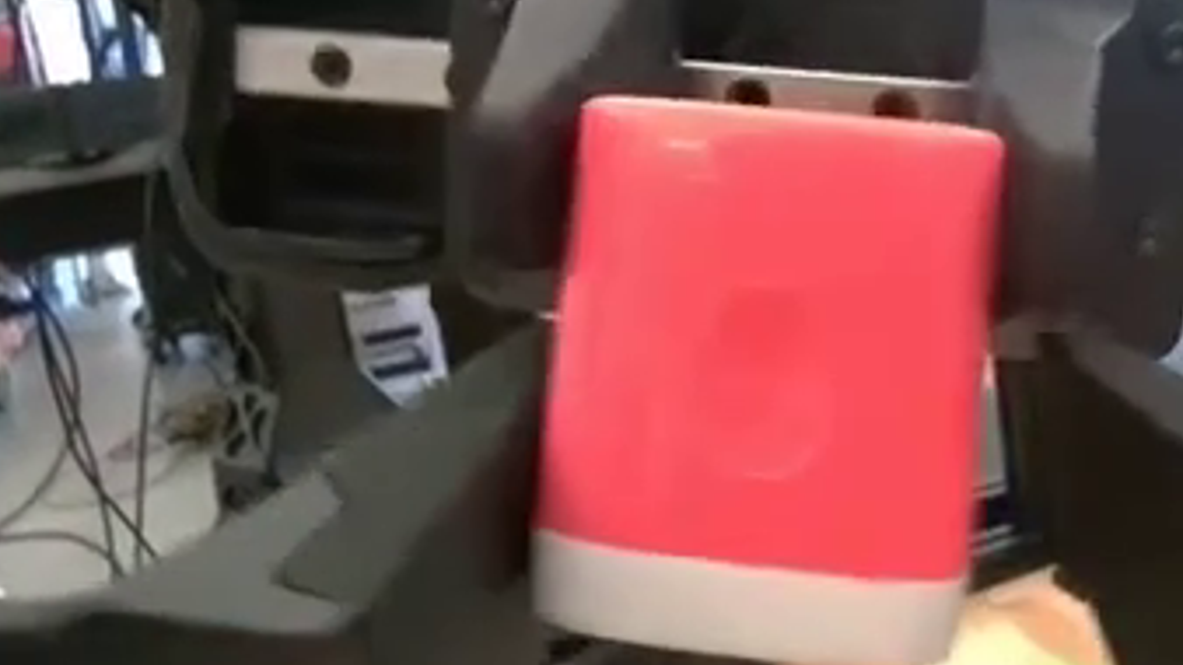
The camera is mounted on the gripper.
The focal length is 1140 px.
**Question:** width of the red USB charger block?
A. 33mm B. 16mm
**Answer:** A. 33mm

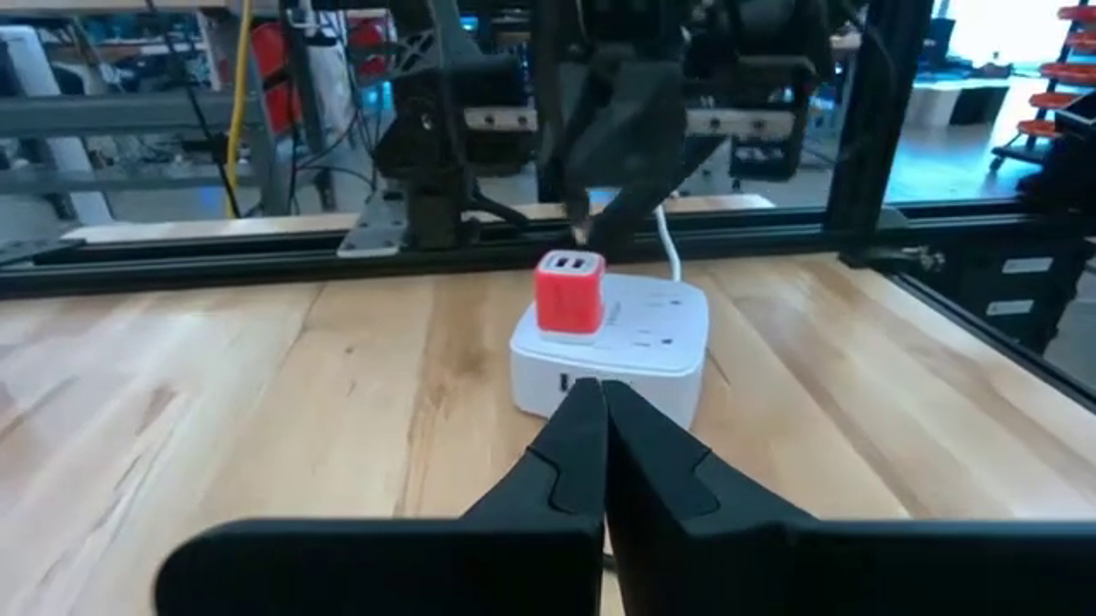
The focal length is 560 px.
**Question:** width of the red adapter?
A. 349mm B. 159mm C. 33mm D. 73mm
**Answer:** C. 33mm

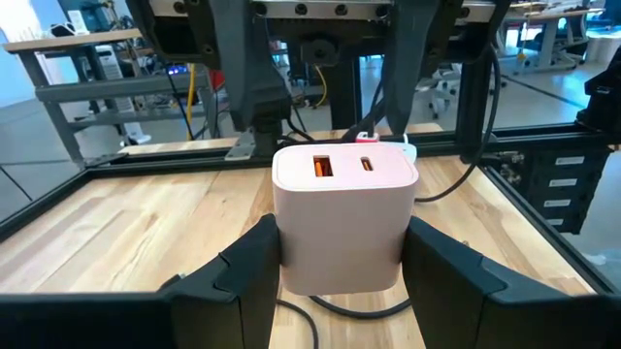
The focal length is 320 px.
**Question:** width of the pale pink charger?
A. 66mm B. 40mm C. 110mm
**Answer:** B. 40mm

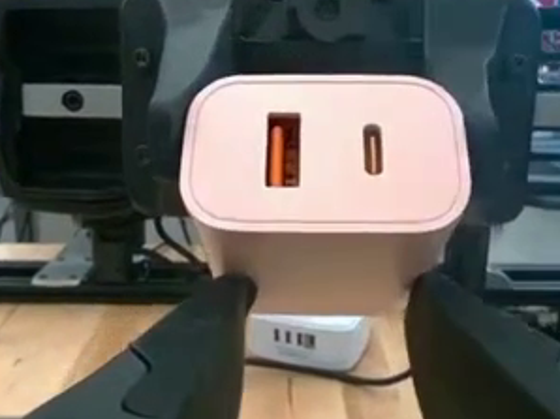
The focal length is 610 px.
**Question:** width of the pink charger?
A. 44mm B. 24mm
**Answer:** A. 44mm

